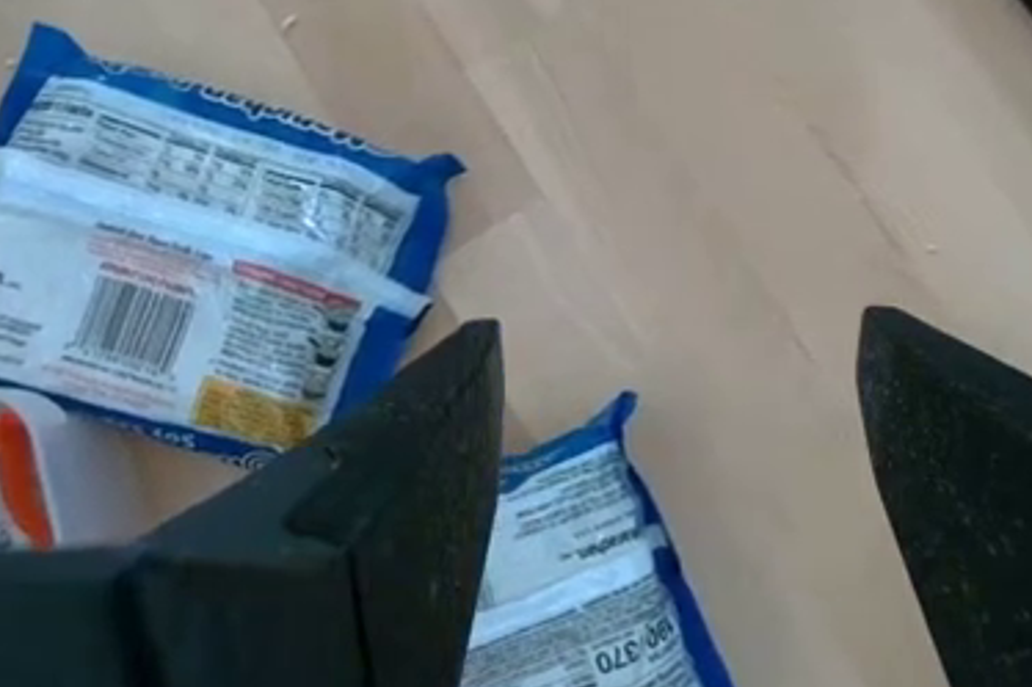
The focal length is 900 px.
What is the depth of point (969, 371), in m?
0.087
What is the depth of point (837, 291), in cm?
31.3
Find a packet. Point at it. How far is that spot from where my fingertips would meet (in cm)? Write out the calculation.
Where the fingertips would meet: at (677, 363), depth ~ 10.9 cm
Packet: at (191, 324), depth ~ 25.9 cm
Forward = object depth - fingertip depth = 25.9 - 10.9 = 15.0 cm
Right of the fingertips ~ -12.7 cm
Down from the fingertips ~ 1.4 cm
Total distance = sqrt(forward**2 + right**2 + down**2) = sqrt(15.0**2 + (-12.7)**2 + 1.4**2) = 19.7 cm
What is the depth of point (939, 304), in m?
0.315
